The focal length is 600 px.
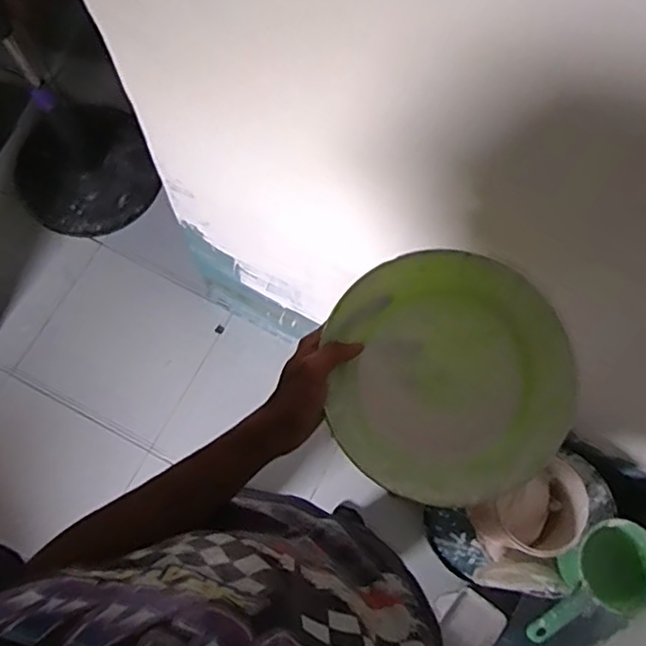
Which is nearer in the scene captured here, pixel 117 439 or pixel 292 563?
pixel 292 563

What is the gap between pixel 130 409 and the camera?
1598mm

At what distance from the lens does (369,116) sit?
1.047 meters

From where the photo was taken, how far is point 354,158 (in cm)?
108.9

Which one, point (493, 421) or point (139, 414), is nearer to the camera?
point (493, 421)

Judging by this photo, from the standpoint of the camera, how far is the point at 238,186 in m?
1.114

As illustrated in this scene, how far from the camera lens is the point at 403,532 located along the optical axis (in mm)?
1451

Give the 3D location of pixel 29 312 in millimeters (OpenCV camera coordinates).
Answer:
(-797, -29, 1629)

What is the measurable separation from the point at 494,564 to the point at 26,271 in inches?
54.27

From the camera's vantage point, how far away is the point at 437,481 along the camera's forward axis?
517 mm

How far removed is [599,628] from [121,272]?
54.29 inches

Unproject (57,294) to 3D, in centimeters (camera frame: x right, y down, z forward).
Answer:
(-72.7, -7.9, 164.3)

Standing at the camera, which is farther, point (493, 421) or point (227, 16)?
point (227, 16)

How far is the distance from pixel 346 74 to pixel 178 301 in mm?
838

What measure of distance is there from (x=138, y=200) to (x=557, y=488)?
50.52 inches

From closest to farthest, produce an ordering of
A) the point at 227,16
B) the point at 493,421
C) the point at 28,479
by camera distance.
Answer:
the point at 493,421
the point at 227,16
the point at 28,479

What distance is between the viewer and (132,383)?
1.615m

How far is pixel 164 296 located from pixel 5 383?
0.469 m

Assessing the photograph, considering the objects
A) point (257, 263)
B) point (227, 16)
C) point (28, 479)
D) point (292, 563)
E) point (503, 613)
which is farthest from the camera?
point (28, 479)

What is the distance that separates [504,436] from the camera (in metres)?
0.523

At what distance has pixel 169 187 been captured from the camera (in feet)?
3.304

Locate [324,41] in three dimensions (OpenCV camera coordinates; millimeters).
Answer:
(2, -464, 988)

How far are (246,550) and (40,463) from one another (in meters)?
1.408
